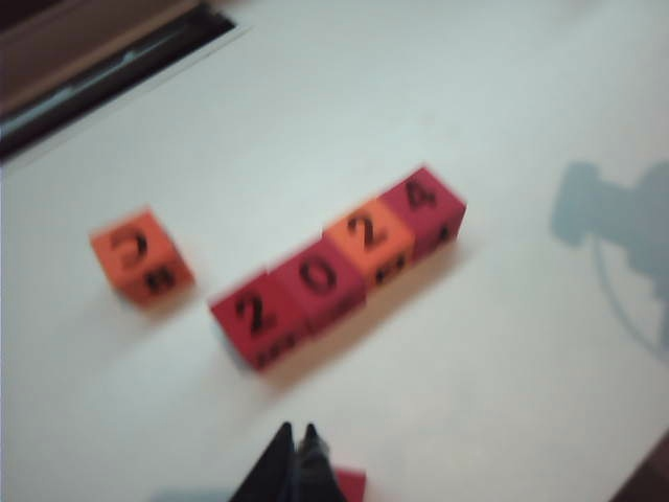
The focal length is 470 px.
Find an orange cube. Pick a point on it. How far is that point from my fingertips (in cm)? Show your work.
Where the fingertips would meet: at (297, 442), depth ~ 9.5 cm
Orange cube: at (142, 264), depth ~ 34.8 cm
Forward = object depth - fingertip depth = 34.8 - 9.5 = 25.3 cm
Right of the fingertips ~ -13.7 cm
Down from the fingertips ~ -2.9 cm
Total distance = sqrt(forward**2 + right**2 + down**2) = sqrt(25.3**2 + (-13.7)**2 + (-2.9)**2) = 28.9 cm
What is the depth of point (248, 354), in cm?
31.3
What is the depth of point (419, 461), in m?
0.32
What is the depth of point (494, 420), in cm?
33.4
